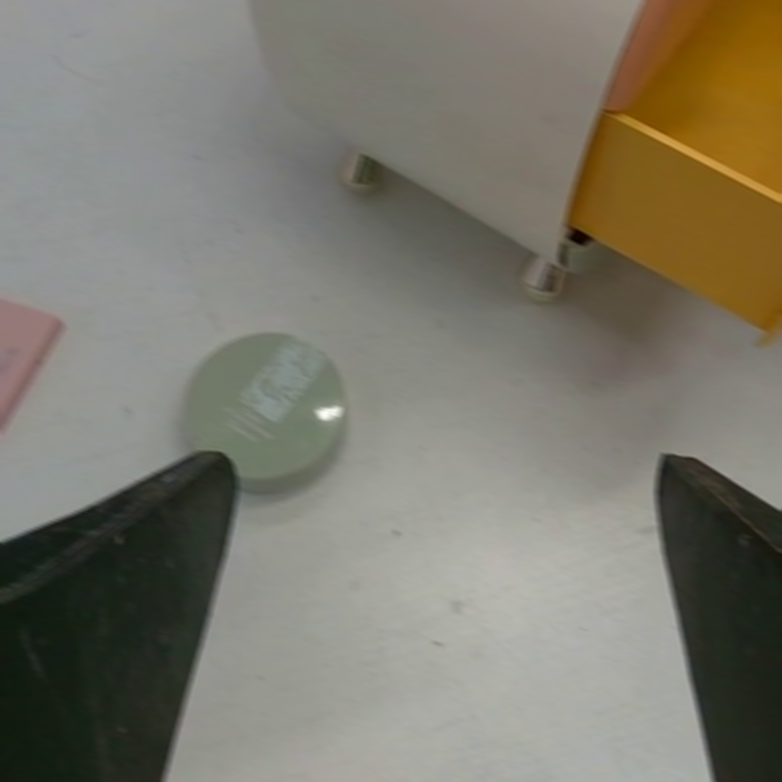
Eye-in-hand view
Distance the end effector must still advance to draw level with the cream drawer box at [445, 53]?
Roughly 0.19 m ahead of the tips.
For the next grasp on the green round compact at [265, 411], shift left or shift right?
Left!
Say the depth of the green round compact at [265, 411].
About 0.37 m from the camera.
